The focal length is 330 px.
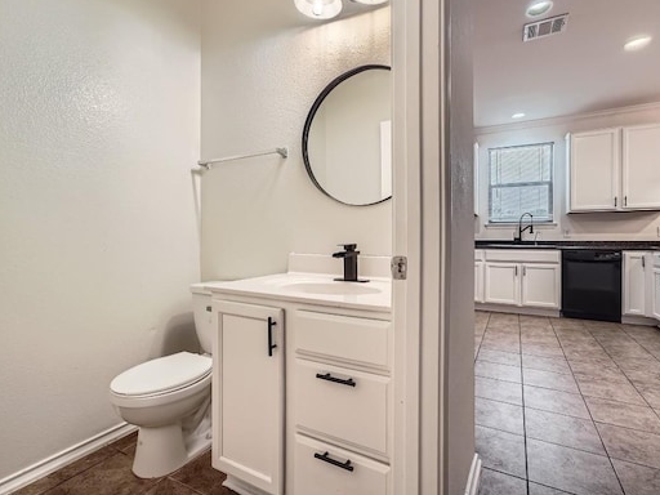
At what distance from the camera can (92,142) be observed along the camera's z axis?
1.67 metres

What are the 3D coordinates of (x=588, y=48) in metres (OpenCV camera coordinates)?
(2.13, -1.64, 2.57)

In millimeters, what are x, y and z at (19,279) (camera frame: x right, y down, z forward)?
(-1292, 129, 1468)

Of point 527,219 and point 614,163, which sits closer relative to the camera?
point 614,163

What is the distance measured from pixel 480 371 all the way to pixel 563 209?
9.85 ft

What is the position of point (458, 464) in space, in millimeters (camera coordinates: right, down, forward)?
(400, 668, 1024)

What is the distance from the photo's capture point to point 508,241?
450 cm

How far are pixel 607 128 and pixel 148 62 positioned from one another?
185 inches

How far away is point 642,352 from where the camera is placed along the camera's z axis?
2.68 meters

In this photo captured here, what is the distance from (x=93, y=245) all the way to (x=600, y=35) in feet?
12.0

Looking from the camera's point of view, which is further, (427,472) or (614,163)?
(614,163)

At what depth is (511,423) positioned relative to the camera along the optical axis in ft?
5.78

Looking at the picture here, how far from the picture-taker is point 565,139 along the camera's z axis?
13.3 feet

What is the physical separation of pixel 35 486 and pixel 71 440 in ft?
0.62

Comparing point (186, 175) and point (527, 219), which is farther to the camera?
point (527, 219)

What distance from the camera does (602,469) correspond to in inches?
55.0

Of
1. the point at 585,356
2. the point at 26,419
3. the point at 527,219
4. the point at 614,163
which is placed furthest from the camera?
the point at 527,219

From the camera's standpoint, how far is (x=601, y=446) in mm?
1541

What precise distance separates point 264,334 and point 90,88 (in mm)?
1495

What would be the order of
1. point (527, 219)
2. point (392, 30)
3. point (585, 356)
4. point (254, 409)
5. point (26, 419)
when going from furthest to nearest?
1. point (527, 219)
2. point (585, 356)
3. point (26, 419)
4. point (254, 409)
5. point (392, 30)

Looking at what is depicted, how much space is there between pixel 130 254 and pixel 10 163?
61 cm

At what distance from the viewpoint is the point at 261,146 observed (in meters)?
1.89

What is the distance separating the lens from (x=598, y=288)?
11.5ft
